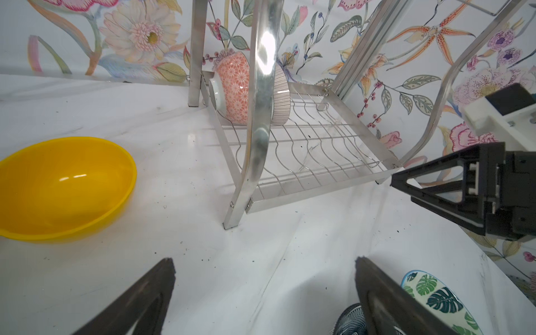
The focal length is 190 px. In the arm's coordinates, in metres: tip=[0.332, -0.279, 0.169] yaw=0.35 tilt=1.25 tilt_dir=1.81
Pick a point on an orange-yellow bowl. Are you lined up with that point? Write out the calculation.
Orange-yellow bowl: at (67, 180)
Spot straight below the gripper: (216, 318)
Gap right in the image ~ -0.193 m
Gap up in the image ~ 0.111 m
Image right, in the arm's axes = (cos(yaw), sin(yaw)) = (cos(0.35), sin(0.35)) = (0.939, 0.343)
Image up, in the arm's axes = (-sin(yaw), cos(yaw)) = (-0.343, 0.939)
Move = gap right * image right + gap up * image up = -0.193 * (0.939, 0.343) + 0.111 * (-0.343, 0.939) = (-0.219, 0.038) m
New position = tip + move = (0.332, -0.279) + (-0.219, 0.038) = (0.113, -0.241) m
Distance to move = sqrt((-0.219)**2 + 0.038**2) = 0.222 m
Lined up (within 0.02 m)? 0.222 >= 0.02, so no
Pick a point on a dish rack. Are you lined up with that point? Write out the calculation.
Dish rack: at (313, 156)
Spot straight below the gripper: (216, 318)
Gap right in the image ~ 0.173 m
Gap up in the image ~ 0.283 m
Image right, in the arm's axes = (cos(yaw), sin(yaw)) = (cos(0.35), sin(0.35)) = (0.939, 0.343)
Image up, in the arm's axes = (-sin(yaw), cos(yaw)) = (-0.343, 0.939)
Move = gap right * image right + gap up * image up = 0.173 * (0.939, 0.343) + 0.283 * (-0.343, 0.939) = (0.065, 0.325) m
New position = tip + move = (0.332, -0.279) + (0.065, 0.325) = (0.397, 0.046) m
Distance to move = sqrt(0.065**2 + 0.325**2) = 0.331 m
Lined up (within 0.02 m)? 0.331 >= 0.02, so no
